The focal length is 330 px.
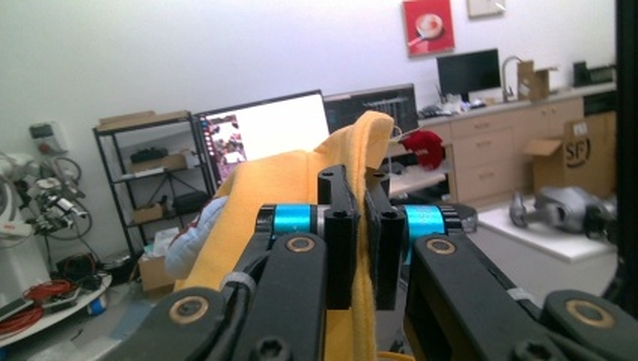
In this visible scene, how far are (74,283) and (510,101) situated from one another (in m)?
3.738

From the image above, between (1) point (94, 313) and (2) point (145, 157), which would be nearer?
(1) point (94, 313)

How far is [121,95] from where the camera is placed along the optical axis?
8.707ft

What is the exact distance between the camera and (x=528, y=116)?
2.750 meters

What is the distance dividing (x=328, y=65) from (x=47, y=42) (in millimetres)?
2231

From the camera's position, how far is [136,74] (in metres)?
2.649

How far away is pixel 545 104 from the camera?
9.059 feet

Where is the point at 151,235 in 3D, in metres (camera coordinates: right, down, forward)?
(-1.428, 0.468, 2.765)

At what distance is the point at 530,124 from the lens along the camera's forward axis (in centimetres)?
276.0

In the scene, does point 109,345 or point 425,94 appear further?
point 425,94

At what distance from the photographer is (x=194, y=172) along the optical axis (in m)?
2.916

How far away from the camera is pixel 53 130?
2557 millimetres

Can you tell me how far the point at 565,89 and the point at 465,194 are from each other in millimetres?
1547

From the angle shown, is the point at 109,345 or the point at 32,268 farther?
the point at 32,268

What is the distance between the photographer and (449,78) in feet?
9.753

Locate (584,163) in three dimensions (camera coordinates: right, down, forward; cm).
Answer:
(198.6, -12.9, 242.4)

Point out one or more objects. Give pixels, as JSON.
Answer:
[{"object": "cloth", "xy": [291, 196]}]

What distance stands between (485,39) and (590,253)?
222.3cm
